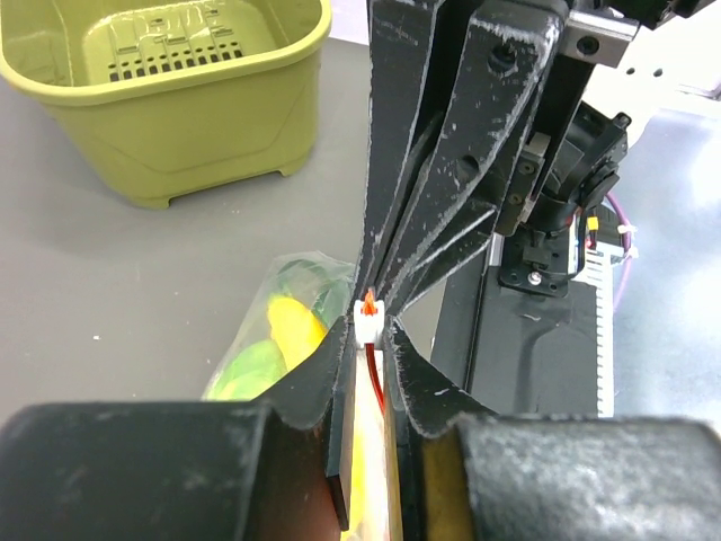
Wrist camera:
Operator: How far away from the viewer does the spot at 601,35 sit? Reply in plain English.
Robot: From the lens, the spot at 601,35 is about 11.7 cm away.
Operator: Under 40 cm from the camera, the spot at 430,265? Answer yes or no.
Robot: yes
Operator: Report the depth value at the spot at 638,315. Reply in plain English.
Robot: In camera coordinates, the spot at 638,315 has a depth of 44.2 cm.
